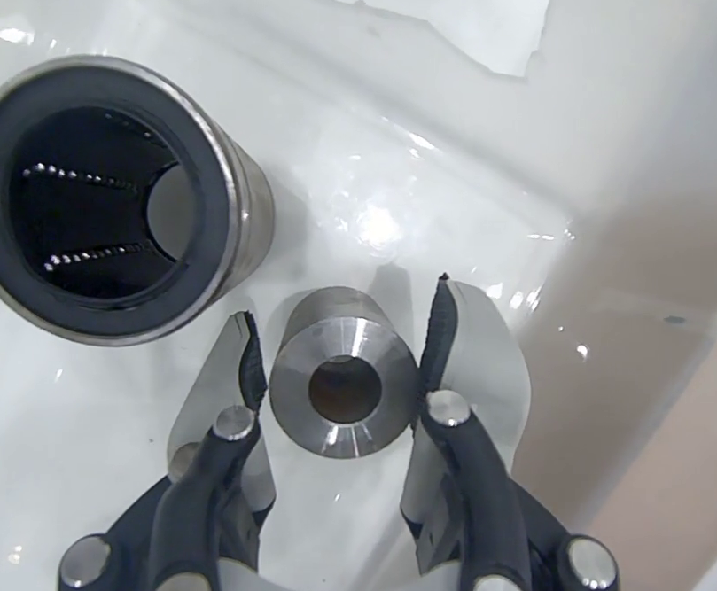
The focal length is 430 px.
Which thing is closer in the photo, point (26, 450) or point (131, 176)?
point (131, 176)

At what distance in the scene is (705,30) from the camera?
59 millimetres

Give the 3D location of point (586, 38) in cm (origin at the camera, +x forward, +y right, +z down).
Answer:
(7.4, 4.0, -4.5)

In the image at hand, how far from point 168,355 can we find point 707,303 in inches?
6.38

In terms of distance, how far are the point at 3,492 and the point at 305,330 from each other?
0.500ft

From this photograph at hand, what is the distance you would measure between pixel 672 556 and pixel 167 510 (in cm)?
9.7

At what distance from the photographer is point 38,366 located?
0.147m

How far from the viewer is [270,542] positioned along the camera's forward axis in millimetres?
166

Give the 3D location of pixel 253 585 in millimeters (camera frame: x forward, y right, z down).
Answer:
(58, -16, 42)

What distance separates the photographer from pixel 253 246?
0.101m

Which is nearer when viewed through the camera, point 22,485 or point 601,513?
point 601,513

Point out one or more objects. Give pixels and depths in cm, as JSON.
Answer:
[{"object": "larger black-bored steel bearing", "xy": [99, 193], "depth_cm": 10.8}, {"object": "short bare-steel bushing", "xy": [342, 395], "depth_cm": 10.3}]

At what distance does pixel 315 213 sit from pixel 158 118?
0.243 ft

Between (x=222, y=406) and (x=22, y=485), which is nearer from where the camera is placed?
(x=222, y=406)

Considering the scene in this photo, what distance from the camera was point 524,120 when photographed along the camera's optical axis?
114mm

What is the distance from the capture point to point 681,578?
0.074 metres

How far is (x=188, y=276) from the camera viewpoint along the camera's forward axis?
77 mm

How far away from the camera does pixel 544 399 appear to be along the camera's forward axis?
0.134 meters
